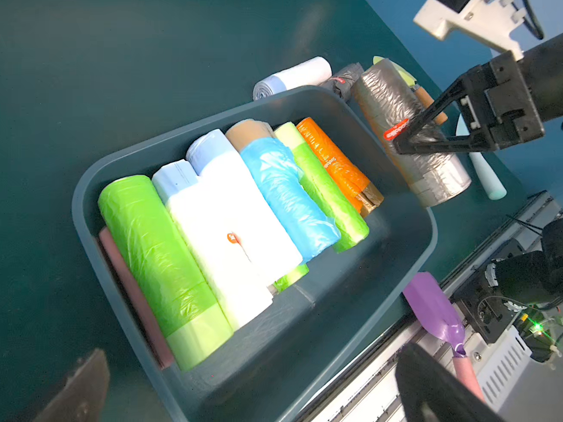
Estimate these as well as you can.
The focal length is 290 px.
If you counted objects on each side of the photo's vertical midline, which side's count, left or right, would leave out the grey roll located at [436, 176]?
left
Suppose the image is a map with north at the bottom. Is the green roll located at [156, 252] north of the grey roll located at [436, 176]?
yes
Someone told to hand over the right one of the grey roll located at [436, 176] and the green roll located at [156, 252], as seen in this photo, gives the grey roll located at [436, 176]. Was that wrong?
no
